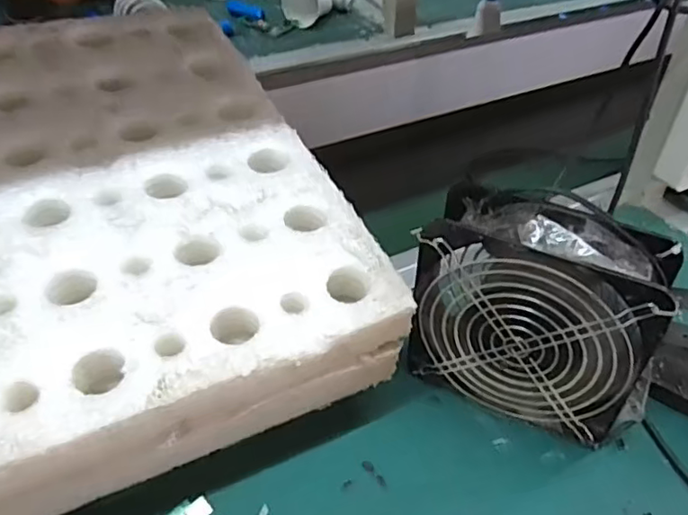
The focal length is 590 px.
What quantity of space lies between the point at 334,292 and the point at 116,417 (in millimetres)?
132

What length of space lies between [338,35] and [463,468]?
2.449 ft

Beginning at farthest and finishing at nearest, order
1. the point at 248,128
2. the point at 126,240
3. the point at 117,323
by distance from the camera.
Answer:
the point at 248,128, the point at 126,240, the point at 117,323

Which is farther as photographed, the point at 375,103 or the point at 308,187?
the point at 375,103

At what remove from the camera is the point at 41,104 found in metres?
0.445

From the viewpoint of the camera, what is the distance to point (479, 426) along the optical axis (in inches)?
15.99

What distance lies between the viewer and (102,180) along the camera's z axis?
39.5cm

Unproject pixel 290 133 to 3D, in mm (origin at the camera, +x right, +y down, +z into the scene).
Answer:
(-38, -88, 440)

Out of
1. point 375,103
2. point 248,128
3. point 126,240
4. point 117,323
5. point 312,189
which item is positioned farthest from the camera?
point 375,103

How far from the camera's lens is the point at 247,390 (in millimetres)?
314

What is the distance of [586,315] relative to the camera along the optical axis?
33.0 cm

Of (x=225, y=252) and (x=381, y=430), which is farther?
(x=381, y=430)

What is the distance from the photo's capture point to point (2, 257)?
13.63 inches

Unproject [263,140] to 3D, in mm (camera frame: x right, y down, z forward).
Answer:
(-56, -82, 435)

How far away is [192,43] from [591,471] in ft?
1.478

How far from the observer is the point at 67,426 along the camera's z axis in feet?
0.914

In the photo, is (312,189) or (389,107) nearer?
(312,189)

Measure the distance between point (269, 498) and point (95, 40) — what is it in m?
0.377

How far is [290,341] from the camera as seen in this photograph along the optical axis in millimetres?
321

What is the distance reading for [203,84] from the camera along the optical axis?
0.479 metres

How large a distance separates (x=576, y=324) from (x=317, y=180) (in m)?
0.192

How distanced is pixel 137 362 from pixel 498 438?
245 mm

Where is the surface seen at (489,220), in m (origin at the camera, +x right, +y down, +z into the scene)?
(0.092, -0.023, 0.370)
